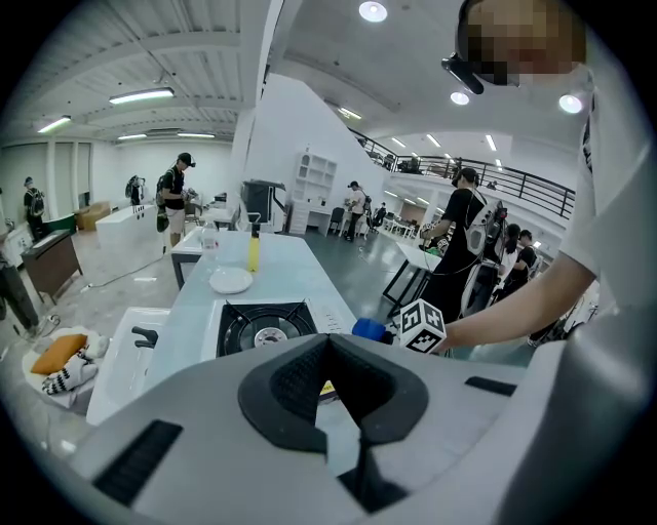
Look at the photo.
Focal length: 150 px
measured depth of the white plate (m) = 0.51
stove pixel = (270, 329)
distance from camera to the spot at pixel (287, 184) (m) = 3.33
